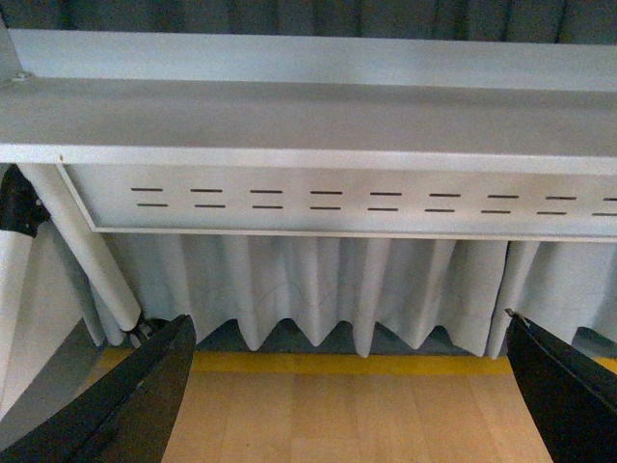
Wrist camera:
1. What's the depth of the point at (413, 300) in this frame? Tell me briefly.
Looks like 77.6 cm.
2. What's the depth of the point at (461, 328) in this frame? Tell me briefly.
Looks like 74.0 cm.
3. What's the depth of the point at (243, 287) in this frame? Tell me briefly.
Looks like 74.5 cm.
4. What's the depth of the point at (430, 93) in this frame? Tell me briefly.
Looks like 53.1 cm.
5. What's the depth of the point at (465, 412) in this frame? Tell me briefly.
Looks like 70.1 cm.
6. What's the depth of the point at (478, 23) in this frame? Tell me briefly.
Looks like 52.7 cm.
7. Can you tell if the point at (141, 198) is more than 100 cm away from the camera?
no
